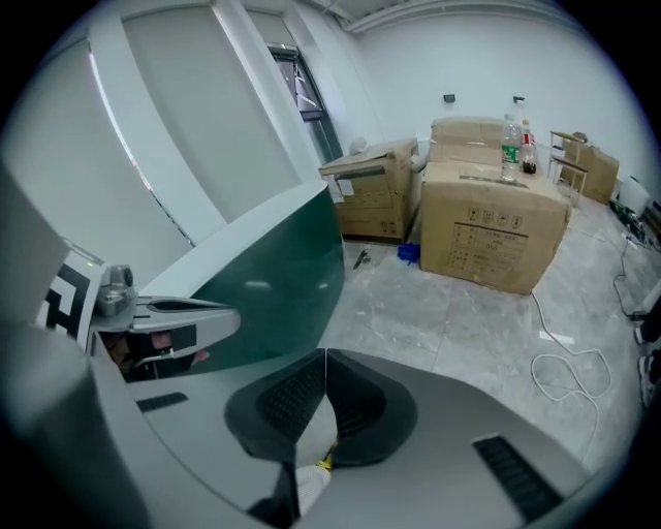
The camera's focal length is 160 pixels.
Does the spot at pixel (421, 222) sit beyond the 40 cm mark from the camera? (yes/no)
Yes.
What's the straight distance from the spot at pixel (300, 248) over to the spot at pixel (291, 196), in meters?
0.531 m.
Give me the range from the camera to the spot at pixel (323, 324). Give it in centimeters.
68.5 cm.
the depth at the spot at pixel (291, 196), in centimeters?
81.8 cm.
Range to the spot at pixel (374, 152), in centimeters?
80.7 cm.
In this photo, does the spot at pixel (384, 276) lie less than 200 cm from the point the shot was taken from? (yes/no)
Yes.
